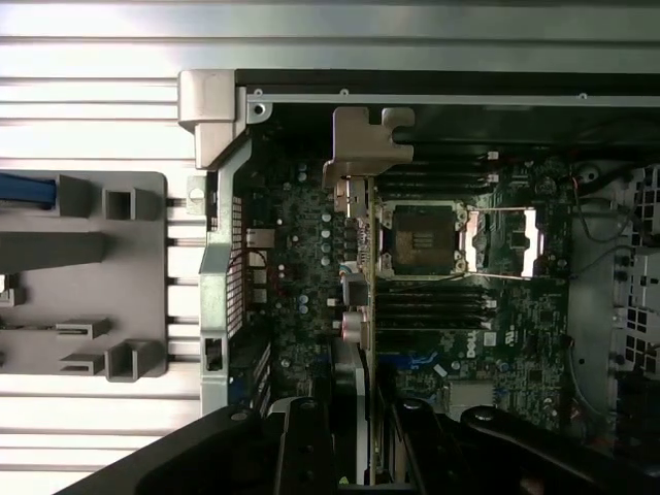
- For a loop over y counting down from height-1 in top-left-origin pixel coordinates, which is reached first, the silver bracket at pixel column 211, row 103 or the CPU socket?
= the CPU socket
- Suppose you stand behind the camera facing the same way. Which shoulder, right or left, is the silver bracket closer to?
= left
- Does the CPU socket fall short of being as far from the camera as the silver bracket?
= no
- If you ran a tape measure from the lens to each object, which of the silver bracket or the CPU socket would give the larger reading?
= the CPU socket
- If you listed the objects in the order a Hebrew reader scans a line, which comes last, the silver bracket or the CPU socket?
= the silver bracket
